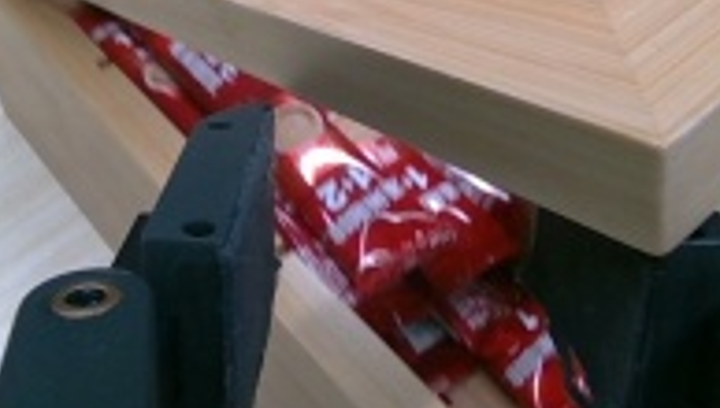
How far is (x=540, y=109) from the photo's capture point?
7.3 centimetres

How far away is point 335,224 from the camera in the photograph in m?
0.188

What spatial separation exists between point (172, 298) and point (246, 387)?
0.049 feet

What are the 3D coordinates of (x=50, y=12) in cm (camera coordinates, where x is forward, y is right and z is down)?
(20.0, -7.9, -4.9)

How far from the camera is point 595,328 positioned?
8.8cm

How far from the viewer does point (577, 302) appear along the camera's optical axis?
9.2cm

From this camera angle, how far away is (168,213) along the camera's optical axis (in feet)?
0.265

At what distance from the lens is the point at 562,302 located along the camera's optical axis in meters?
0.096

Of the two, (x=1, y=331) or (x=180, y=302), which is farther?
(x=1, y=331)

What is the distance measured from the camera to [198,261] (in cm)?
7.6

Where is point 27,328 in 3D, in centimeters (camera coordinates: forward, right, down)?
(6.7, -2.8, 1.0)

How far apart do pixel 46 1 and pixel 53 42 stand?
0.054 feet

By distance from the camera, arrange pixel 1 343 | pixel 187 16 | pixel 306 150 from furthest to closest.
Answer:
1. pixel 1 343
2. pixel 306 150
3. pixel 187 16

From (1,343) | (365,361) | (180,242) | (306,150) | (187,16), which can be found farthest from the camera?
(1,343)

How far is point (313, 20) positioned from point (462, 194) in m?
0.120

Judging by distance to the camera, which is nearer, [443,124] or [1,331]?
[443,124]

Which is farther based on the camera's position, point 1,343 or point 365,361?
point 1,343

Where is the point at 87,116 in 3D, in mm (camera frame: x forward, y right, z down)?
(191, -65, -21)

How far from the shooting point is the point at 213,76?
0.215 meters

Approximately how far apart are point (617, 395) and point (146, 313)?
4.7cm

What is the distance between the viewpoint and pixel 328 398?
0.501 ft

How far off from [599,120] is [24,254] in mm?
215
